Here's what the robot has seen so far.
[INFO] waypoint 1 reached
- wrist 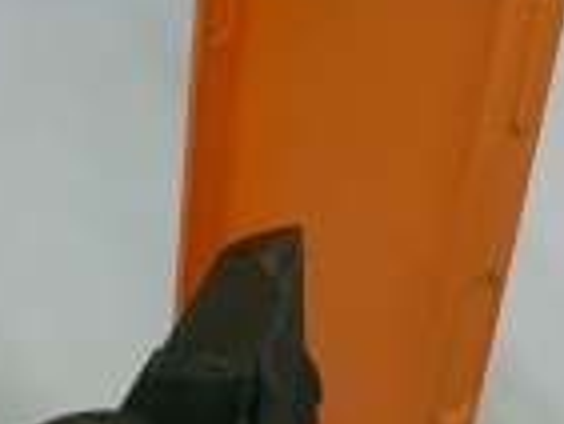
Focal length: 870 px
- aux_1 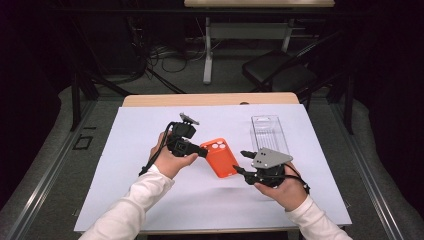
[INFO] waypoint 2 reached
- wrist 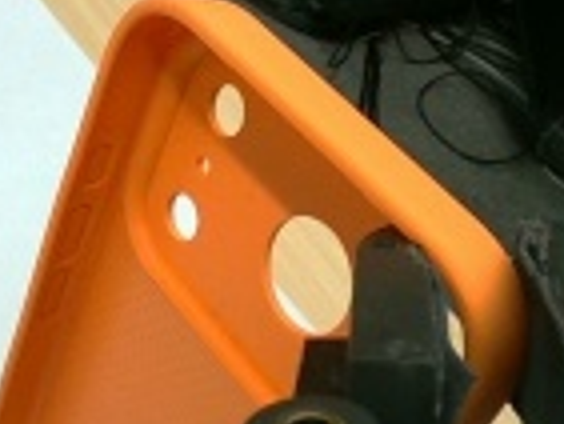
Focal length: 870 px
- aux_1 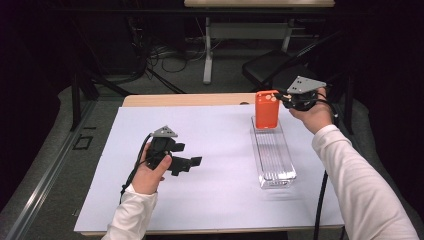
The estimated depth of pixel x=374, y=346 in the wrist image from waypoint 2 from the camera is 7.6 cm.
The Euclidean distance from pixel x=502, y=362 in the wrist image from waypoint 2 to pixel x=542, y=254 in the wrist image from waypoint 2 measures 1.3 cm.
